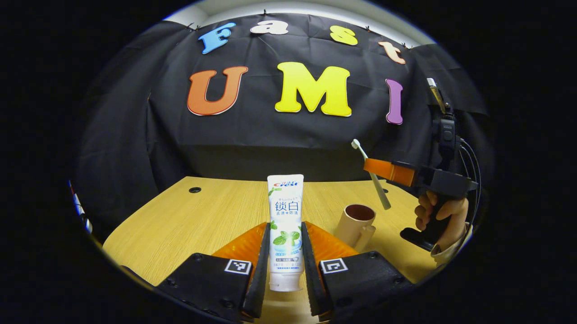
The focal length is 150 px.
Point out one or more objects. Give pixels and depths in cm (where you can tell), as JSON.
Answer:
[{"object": "white toothbrush", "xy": [373, 177]}, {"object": "beige cup", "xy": [356, 225], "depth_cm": 22.0}, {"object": "white toothpaste tube", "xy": [285, 216], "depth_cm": 12.5}, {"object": "wooden desk", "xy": [203, 216], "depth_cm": 32.2}]

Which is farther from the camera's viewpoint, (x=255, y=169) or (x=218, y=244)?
(x=255, y=169)

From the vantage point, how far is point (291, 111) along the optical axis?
1.794ft

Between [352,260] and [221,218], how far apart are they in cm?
35.1

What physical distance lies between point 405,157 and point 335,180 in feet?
1.47

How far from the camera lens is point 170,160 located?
52.7cm

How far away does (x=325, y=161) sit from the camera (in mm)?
624

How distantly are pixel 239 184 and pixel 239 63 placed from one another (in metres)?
0.61

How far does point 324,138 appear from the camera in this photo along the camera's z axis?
58.8 cm

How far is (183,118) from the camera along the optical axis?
0.49 meters

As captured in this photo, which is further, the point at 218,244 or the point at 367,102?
the point at 367,102

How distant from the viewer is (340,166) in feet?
2.11

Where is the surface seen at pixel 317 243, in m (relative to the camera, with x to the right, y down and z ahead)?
(0.025, 0.071, 0.099)

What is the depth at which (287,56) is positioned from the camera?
1.528 feet

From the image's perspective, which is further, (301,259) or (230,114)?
(230,114)

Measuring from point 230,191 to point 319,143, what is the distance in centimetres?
41.6

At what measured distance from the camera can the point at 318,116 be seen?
1.846 feet

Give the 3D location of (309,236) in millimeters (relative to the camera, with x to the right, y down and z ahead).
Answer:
(21, 71, 110)
